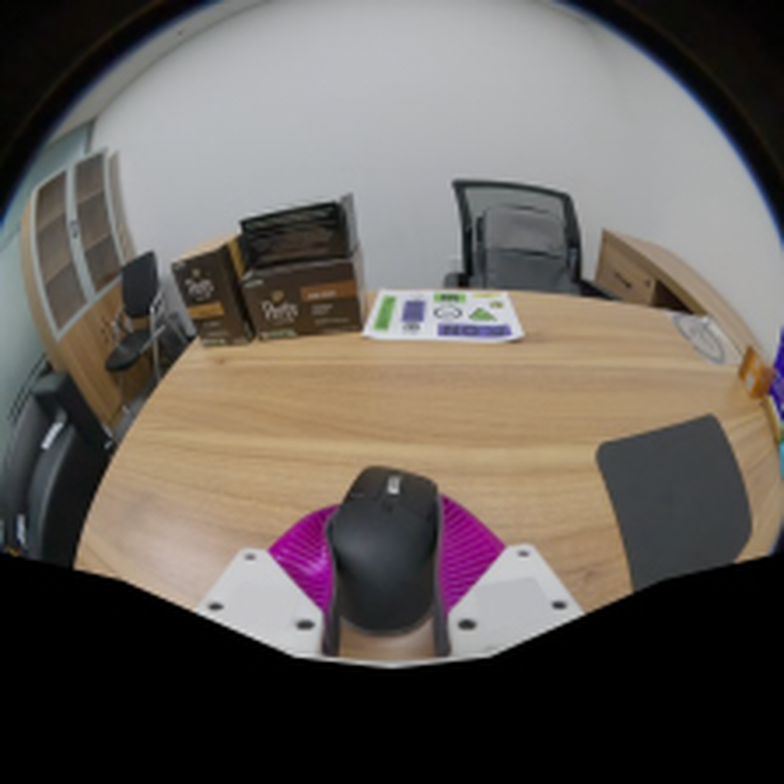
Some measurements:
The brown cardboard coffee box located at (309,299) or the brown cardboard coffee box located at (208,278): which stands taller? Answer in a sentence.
Of the brown cardboard coffee box located at (309,299) and the brown cardboard coffee box located at (208,278), the brown cardboard coffee box located at (208,278) is taller.
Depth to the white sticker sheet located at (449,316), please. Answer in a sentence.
The distance from the camera to the white sticker sheet located at (449,316) is 39.9 cm.
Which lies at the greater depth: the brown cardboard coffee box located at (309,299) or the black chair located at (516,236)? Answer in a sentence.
Seen from the camera, of the brown cardboard coffee box located at (309,299) and the black chair located at (516,236) the further one is the black chair.
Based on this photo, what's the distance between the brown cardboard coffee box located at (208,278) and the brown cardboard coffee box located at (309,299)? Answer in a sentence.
The Euclidean distance from the brown cardboard coffee box located at (208,278) to the brown cardboard coffee box located at (309,299) measures 14.2 cm.
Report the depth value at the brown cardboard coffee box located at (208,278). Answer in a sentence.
From the viewpoint of this photo, the brown cardboard coffee box located at (208,278) is 32.1 cm away.
